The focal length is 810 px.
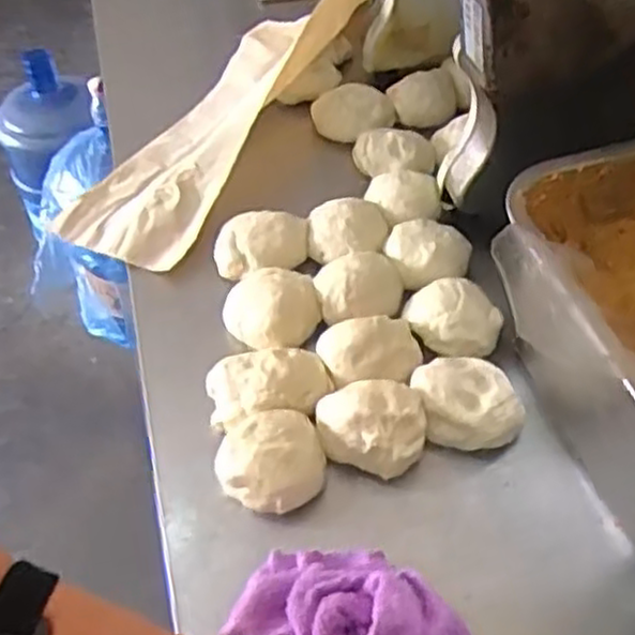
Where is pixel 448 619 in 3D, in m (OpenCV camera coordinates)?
(0.075, 0.173, 0.471)

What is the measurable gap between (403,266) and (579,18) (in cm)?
23.0

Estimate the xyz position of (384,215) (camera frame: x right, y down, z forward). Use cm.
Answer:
(5.9, -9.0, 71.0)

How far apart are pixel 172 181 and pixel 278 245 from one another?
128 millimetres

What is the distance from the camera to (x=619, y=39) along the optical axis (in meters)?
0.579

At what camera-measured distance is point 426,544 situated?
545 millimetres

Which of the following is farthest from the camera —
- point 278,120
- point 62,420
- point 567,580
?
point 62,420

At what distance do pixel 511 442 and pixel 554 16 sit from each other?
0.302 metres

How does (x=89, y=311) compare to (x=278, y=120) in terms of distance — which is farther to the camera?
(x=89, y=311)

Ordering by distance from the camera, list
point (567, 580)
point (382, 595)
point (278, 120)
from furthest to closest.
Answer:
point (278, 120), point (567, 580), point (382, 595)

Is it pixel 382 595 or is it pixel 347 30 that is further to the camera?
pixel 347 30

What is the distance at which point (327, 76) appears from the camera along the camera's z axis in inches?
34.01

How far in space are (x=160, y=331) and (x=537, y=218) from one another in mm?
319

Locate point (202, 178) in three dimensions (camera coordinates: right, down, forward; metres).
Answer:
(-0.103, -0.126, 0.738)

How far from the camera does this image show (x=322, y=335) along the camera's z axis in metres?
0.622

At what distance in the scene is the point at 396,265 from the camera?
2.189 ft

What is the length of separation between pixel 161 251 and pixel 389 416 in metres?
0.274

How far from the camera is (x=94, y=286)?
5.210 ft

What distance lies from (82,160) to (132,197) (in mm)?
737

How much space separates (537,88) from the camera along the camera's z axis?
1.970 ft

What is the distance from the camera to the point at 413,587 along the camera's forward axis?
0.482 meters

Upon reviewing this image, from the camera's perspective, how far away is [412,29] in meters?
0.834

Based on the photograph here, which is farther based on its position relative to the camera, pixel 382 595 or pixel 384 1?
pixel 384 1
